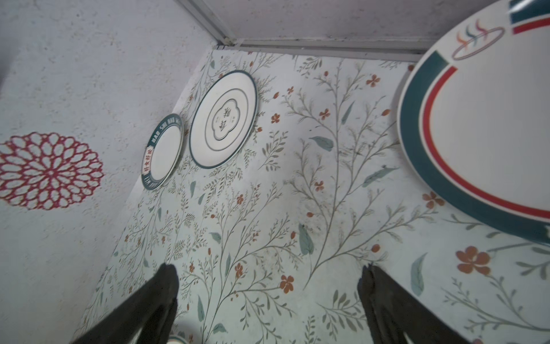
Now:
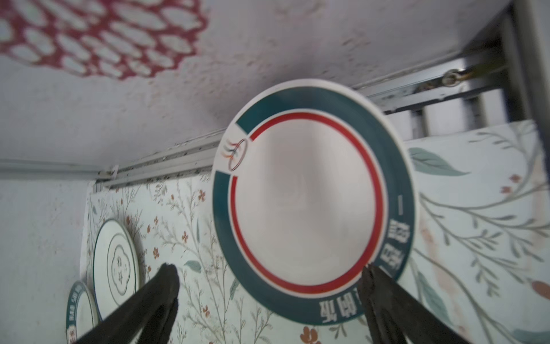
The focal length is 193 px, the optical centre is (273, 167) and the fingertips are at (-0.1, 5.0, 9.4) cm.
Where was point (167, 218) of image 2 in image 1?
[307, 92]
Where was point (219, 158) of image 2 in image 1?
[449, 40]
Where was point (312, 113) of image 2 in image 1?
out of view
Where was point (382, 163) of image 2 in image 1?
out of view
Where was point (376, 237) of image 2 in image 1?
out of view
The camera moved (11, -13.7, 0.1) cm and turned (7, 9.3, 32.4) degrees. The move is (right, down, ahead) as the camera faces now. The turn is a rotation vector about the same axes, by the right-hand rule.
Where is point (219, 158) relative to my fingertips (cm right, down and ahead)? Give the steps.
In image 1: (449, 40)
Lens distortion: small
Corrected for the turn = (449, 40) rotated by (-7, -9.3, -32.4) degrees = (319, 27)
Parallax in y = 27 - 158 = -131 px
Pixels from centre = 27 - 167 = -140 px
Depth = (focal length * move down - pixels from centre * move ahead) / parallax = (193 * (-13.7) - (-140) * 0.1) / (-131) = (-2644.1 - (-14)) / (-131) = -2630.1 / (-131) = 20.1 cm
Right of the camera = (x - centre x) * depth / focal length = (219 - 273) * 20.1 / 193 = -5.6 cm
Down from the camera = (y - centre y) * depth / focal length = (158 - 167) * 20.1 / 193 = -0.9 cm
From the fingertips = (right, down, depth) - fingertips = (-5.6, -0.9, 20.1) - (-0.1, 5.0, 9.4) = (-5.5, -5.9, 10.7) cm
Between the fingers? no
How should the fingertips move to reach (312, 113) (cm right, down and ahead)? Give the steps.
In image 1: out of view, so can't triangulate
Estimated depth ≈ 15.8 cm
Right of the camera ≈ 3.2 cm
Down from the camera ≈ -4.1 cm
From the fingertips = (right, down, depth) - fingertips = (3.2, -4.1, 15.8) - (-0.1, 5.0, 9.4) = (3.3, -9.1, 6.4) cm
Between the fingers? no
